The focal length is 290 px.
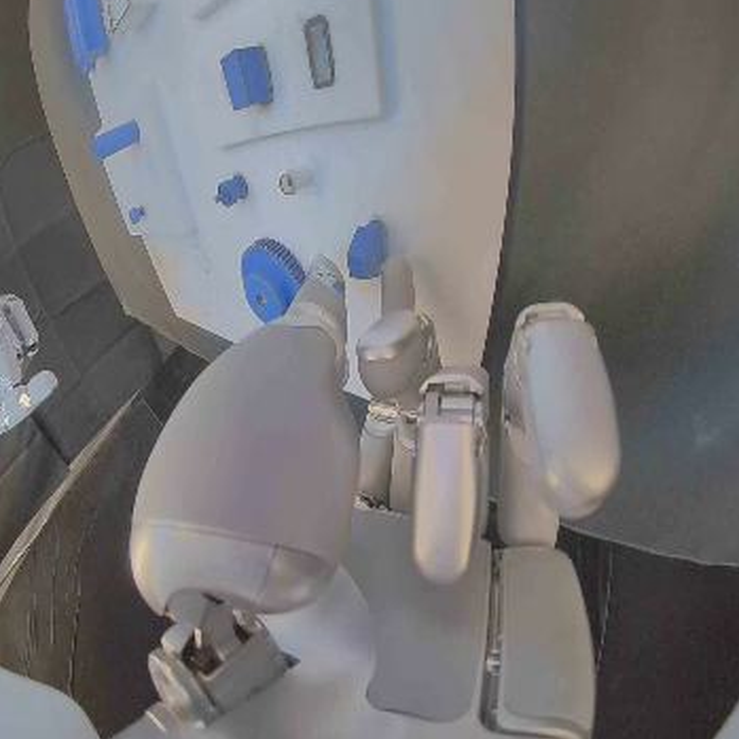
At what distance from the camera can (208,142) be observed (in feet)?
0.482

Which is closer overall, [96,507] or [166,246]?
[166,246]

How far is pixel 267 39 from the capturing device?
0.092 m

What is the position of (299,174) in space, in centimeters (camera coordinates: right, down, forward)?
(-3.5, -8.1, 13.2)

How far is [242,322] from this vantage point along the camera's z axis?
267mm

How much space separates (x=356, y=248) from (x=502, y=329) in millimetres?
85

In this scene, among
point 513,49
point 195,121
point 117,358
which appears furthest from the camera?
point 117,358

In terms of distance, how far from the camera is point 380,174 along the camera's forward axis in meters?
0.122

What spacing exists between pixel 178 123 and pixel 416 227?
18.1 centimetres

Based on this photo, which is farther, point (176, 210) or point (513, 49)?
point (176, 210)

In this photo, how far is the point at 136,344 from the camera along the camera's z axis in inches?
40.42

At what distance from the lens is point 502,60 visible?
0.073 meters

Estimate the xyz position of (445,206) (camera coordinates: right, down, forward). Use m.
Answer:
(0.035, -0.057, 0.118)

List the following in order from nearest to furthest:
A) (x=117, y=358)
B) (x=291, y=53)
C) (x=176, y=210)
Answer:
(x=291, y=53) < (x=176, y=210) < (x=117, y=358)

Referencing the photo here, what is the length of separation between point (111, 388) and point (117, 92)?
1225mm

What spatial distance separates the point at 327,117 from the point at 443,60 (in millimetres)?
55

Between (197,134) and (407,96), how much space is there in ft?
0.485

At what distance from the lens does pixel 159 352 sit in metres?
1.181

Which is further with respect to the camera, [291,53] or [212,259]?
[212,259]

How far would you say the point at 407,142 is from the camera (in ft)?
0.353

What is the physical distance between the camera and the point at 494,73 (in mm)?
77

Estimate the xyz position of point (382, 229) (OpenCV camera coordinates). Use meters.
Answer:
(0.007, -0.056, 0.138)

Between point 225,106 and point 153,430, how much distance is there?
104.0cm
